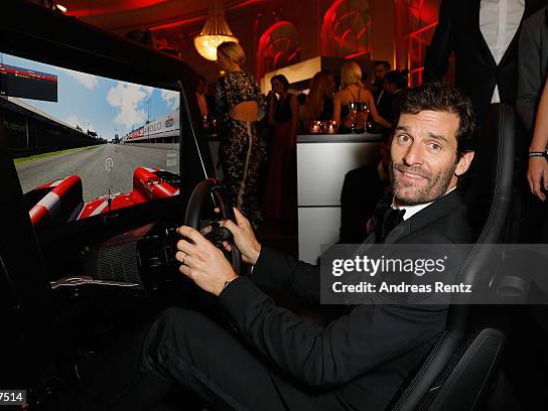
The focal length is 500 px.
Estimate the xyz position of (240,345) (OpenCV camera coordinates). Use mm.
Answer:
(-78, 321, 1142)

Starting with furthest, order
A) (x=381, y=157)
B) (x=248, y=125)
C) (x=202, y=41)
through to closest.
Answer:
(x=202, y=41) > (x=248, y=125) > (x=381, y=157)

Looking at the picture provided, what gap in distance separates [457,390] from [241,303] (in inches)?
18.1

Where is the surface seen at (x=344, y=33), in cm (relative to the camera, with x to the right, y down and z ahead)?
(115, -283, 820)

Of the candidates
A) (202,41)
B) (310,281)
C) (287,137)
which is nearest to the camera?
(310,281)

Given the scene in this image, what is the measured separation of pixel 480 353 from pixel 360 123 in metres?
2.66

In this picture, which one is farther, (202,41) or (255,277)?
(202,41)

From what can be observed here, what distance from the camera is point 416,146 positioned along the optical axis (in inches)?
48.9

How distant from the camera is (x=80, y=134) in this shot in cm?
120

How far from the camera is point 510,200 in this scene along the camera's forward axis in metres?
0.84

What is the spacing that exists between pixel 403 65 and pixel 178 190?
19.0 ft

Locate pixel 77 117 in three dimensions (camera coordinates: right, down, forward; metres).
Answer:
(-0.47, -0.21, 1.18)

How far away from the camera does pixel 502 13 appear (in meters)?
2.19

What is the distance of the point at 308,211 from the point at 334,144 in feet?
1.52

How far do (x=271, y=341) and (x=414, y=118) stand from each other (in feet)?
2.13

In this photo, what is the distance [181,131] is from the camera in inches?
66.7

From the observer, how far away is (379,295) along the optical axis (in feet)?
3.33

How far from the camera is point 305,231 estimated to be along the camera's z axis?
327cm

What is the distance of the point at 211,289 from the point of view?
1.08 m

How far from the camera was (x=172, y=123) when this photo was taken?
64.1 inches

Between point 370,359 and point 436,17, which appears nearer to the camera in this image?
point 370,359

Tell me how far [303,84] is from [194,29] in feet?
14.8
